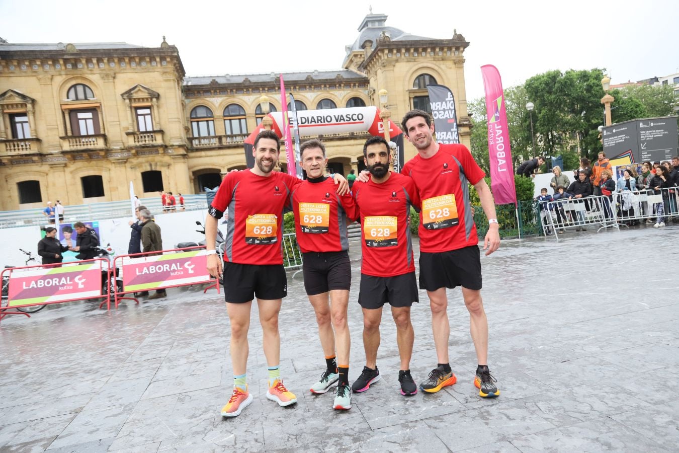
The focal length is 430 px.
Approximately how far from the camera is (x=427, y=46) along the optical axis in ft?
105

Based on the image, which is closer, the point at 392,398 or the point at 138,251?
the point at 392,398

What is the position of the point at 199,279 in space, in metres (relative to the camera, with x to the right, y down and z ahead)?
(-3.12, 1.17, 9.47)

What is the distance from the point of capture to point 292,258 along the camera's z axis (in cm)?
1139

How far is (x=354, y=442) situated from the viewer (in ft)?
8.77

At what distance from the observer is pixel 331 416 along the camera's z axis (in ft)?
10.1

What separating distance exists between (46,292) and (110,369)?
18.3 feet

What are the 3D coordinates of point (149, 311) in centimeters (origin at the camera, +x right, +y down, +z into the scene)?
(-361, 161, 806)

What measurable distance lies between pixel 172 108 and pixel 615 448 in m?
31.2

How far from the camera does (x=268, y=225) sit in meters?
3.56

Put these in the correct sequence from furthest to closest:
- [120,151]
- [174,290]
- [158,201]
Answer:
[120,151] > [158,201] > [174,290]

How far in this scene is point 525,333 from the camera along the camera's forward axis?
14.4ft

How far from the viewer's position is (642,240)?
9.64 meters

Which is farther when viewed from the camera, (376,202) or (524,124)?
(524,124)

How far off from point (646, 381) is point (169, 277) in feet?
28.4

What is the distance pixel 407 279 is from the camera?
3381 mm

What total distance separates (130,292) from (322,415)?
7.54 metres

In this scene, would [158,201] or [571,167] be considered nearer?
[158,201]

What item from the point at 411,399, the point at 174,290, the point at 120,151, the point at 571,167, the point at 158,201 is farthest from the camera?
the point at 571,167

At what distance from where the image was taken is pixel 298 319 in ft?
19.7

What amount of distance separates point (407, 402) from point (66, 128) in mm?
32480

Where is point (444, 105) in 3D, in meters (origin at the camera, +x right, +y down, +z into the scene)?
(3.48, -4.00, 14.05)

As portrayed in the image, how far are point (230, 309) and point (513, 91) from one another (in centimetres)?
4847
